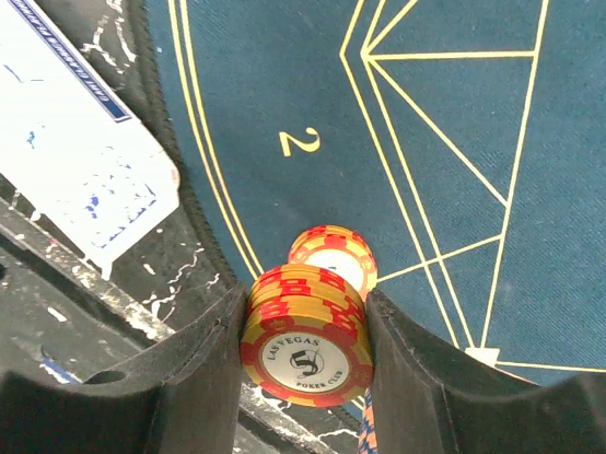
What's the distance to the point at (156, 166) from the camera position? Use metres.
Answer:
0.184 metres
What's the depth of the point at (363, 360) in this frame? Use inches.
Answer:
4.9 inches
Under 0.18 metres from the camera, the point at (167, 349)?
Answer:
yes
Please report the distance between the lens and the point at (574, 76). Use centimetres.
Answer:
15.0 centimetres
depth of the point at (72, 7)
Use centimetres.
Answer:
17.8 centimetres
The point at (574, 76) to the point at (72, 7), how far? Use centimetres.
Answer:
19.5 centimetres
